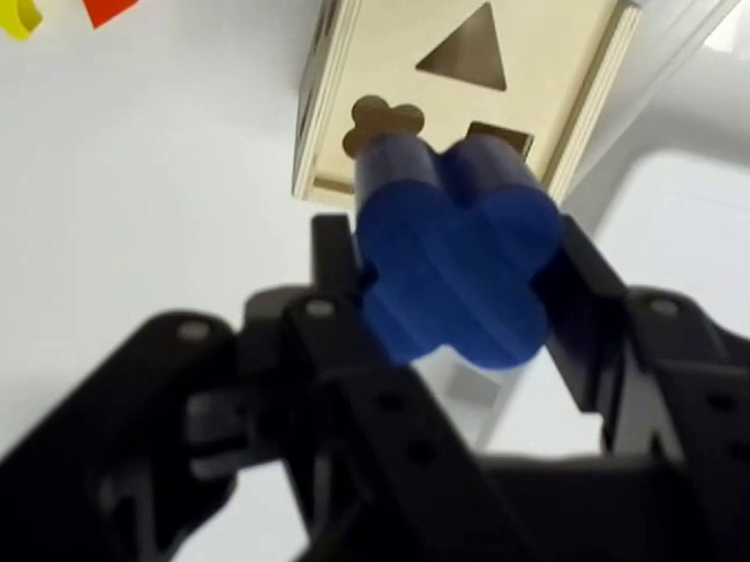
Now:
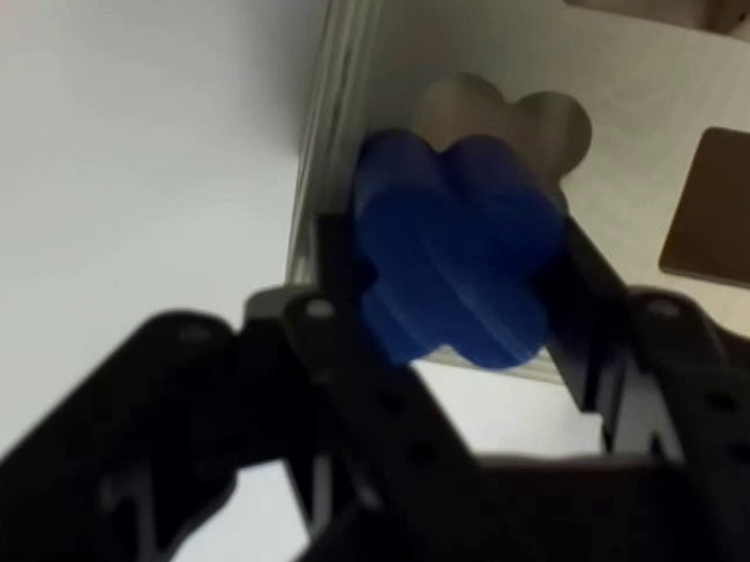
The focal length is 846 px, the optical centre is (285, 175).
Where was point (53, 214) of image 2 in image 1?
[152, 123]
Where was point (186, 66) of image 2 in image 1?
[231, 47]
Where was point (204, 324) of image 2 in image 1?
on the gripper
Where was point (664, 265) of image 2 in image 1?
hidden
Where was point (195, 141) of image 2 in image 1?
[234, 87]
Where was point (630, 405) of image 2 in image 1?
on the gripper
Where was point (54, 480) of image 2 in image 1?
on the gripper
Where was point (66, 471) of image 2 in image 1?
on the gripper
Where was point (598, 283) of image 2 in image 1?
on the gripper
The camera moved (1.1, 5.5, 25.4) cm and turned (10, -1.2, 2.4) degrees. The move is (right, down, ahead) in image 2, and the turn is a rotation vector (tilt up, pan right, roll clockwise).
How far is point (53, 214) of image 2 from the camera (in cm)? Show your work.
In image 1: (152, 123)
Lens distortion: small
With the camera's turn undone = (152, 123) rotated by (-10, 1.2, -2.4) degrees = (171, 276)
Disparity in x = 171 - 53 = 118 px
Pixels from centre = 171 - 285 = -114 px
Depth = (focal length * move right - pixels from centre * move ahead) / disparity = (846 * 1.1 - (-114) * 25.4) / 118 = (930.6 - (-2895.6)) / 118 = 3826.2 / 118 = 32.4 cm
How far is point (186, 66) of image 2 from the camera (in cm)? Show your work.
In image 1: (231, 47)
Lens distortion: small
With the camera's turn undone = (231, 47) rotated by (-10, 1.2, -2.4) degrees = (247, 198)
Disparity in y = 198 - 66 = 132 px
Pixels from centre = 198 - 175 = 23 px
Depth = (focal length * move down - pixels from centre * move ahead) / disparity = (846 * 5.5 - 23 * 25.4) / 132 = (4653 - 584.2) / 132 = 4068.8 / 132 = 30.8 cm
